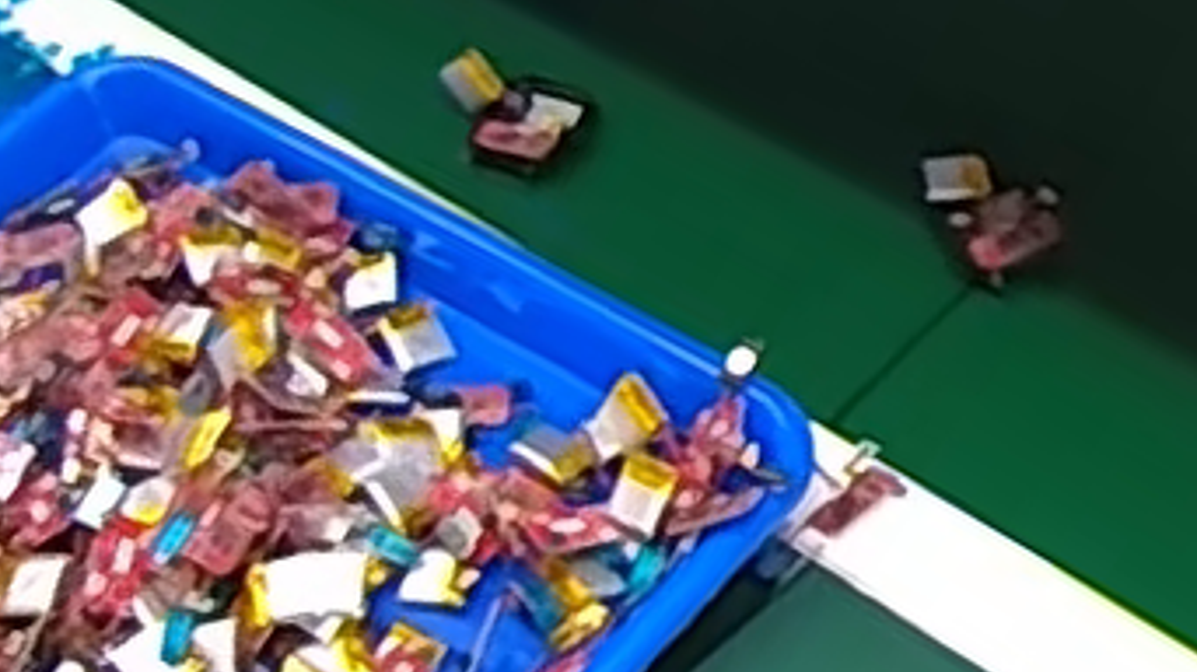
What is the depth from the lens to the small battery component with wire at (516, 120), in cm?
72.1
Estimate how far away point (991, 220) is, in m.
0.667
